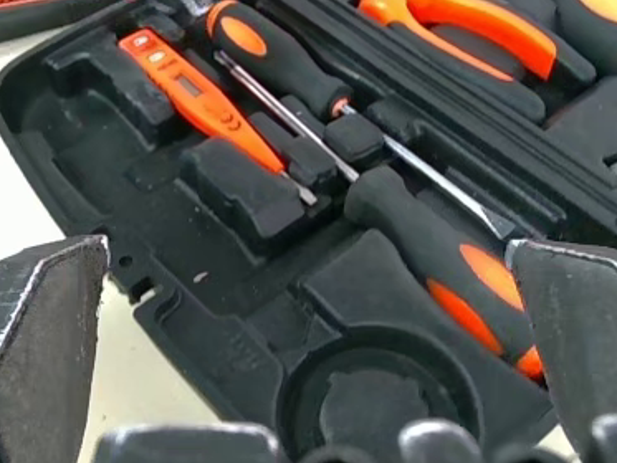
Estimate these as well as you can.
**Report the depth value at the spot at pixel (48,349). In millimeters, please.**
72

**Report the depth value at the spot at pixel (144,93). In millimeters, please.**
269

**Report the depth value at the spot at pixel (414,91). In millimeters, please.**
262

**Report the depth value at the spot at pixel (267,243). In millimeters, please.**
232

**Report the depth value at the spot at pixel (483,20). In millimeters, please.**
295

**Report the depth value at the spot at pixel (124,71). In millimeters, please.**
275

**What is the distance between the camera and the spot at pixel (379,283) in millimeters?**
214

